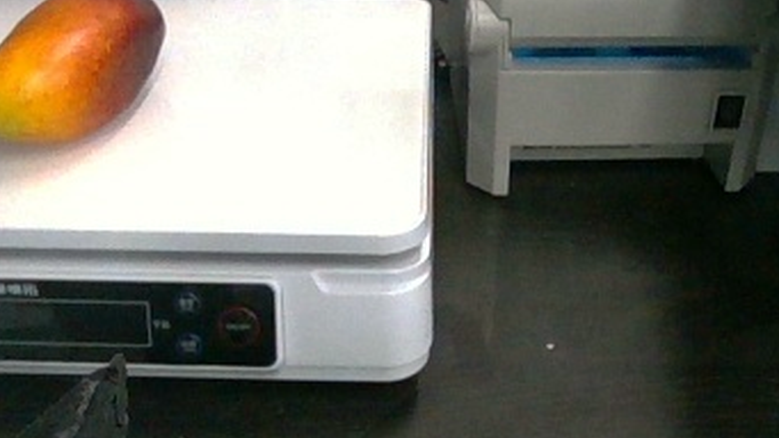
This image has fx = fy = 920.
Does reaching the mango near (78, 60) mean moving the hand left or right? Reply in plain English.
=> Left, no doubt.
if the hand moves 500 mm straight ahead, does it still fall short of the mango near (78, 60)
(yes/no)
=> No.
